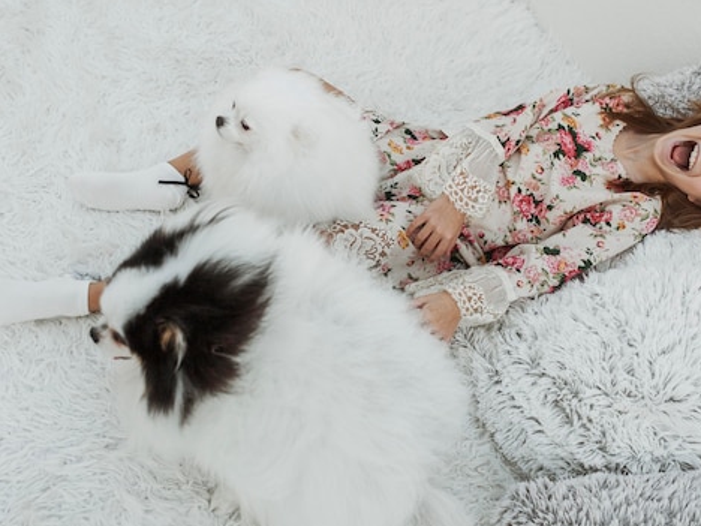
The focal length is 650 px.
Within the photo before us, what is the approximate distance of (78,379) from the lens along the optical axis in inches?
54.0

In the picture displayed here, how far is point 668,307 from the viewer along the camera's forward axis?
133cm

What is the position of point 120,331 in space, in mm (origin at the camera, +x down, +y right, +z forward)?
(113, -377, 1071)

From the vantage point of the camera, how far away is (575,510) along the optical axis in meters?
1.18

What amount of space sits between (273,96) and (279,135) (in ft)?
0.29

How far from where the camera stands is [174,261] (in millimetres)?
1076

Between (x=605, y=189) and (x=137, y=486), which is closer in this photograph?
(x=137, y=486)

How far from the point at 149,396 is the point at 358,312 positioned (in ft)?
1.22

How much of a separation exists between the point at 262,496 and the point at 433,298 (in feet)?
1.82

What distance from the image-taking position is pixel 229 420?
1.01 metres

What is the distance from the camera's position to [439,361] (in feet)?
3.76

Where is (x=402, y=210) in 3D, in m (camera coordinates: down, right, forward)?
(-0.13, 0.13, 1.58)

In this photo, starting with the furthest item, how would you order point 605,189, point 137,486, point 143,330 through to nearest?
point 605,189 > point 137,486 > point 143,330

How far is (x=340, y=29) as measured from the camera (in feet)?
6.47

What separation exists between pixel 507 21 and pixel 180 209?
1187 mm

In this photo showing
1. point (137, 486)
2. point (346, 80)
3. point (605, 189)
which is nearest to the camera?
point (137, 486)

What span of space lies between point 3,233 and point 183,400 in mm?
796

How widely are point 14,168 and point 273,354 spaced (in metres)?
1.01

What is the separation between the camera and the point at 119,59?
1825 mm

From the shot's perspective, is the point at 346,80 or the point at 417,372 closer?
the point at 417,372

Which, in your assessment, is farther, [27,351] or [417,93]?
[417,93]

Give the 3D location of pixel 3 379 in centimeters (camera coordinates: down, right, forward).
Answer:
(24, -72, 136)

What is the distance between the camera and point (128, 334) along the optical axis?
1.06 m
